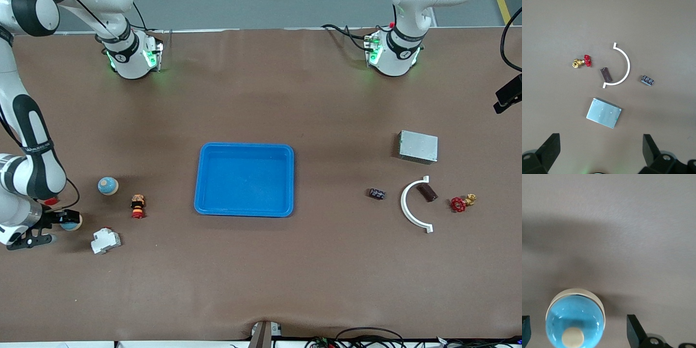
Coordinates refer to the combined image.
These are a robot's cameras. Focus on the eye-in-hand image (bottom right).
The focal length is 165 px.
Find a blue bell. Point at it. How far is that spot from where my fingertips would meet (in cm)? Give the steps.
Where the fingertips would meet: at (578, 318), depth ≈ 16.4 cm
Blue bell: at (575, 320), depth ≈ 14.4 cm
Ahead = object depth - fingertip depth = 14.4 - 16.4 = -2.0 cm
Right of the fingertips ≈ -0.1 cm
Down from the fingertips ≈ -0.5 cm
Straight-line distance = √(ahead² + right² + down²) = √((-2.0)² + (-0.1)² + (-0.5)²) = 2.1 cm
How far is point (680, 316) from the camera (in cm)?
18.5
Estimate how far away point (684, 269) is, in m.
0.177
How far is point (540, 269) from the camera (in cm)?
17.7
